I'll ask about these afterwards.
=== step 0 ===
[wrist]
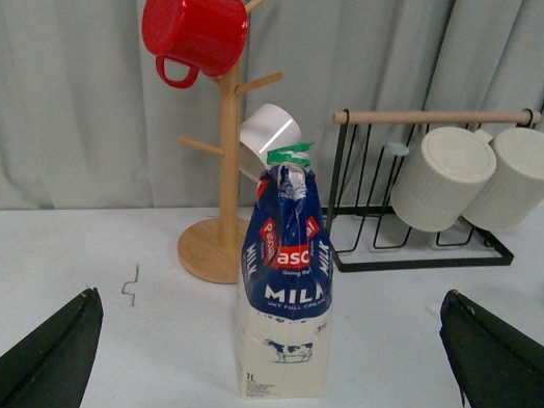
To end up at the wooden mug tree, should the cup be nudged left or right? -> left
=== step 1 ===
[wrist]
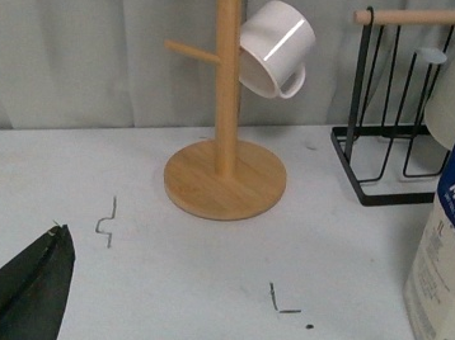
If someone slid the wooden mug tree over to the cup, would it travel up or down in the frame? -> up
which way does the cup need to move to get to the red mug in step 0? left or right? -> left
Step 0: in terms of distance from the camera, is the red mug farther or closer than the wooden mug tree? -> closer
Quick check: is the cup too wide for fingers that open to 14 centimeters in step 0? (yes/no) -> no
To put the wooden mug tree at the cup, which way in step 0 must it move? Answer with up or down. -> up
